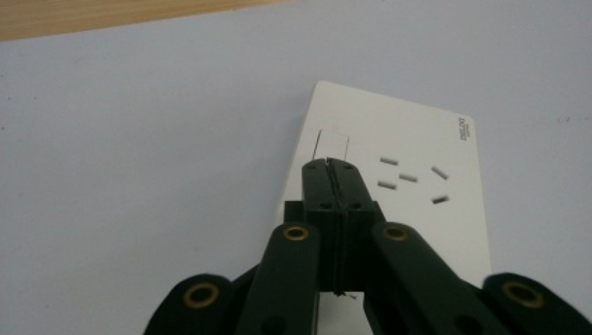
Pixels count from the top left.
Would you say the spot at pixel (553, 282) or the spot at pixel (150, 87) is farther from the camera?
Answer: spot at pixel (150, 87)
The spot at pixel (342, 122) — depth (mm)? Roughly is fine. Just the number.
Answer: 147
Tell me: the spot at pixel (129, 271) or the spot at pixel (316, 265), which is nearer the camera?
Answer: spot at pixel (316, 265)
